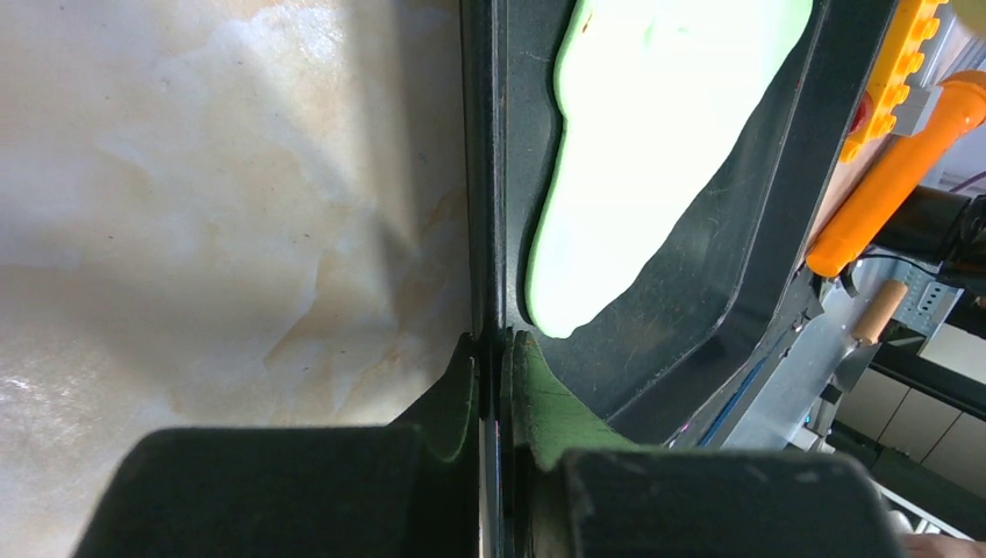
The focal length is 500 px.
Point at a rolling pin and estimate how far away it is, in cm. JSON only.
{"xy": [878, 314], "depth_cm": 74.1}
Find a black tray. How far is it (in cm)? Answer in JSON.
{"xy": [655, 363], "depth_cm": 27.2}
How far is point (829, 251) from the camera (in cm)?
39.7
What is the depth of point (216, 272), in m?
0.097
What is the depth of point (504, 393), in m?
0.100
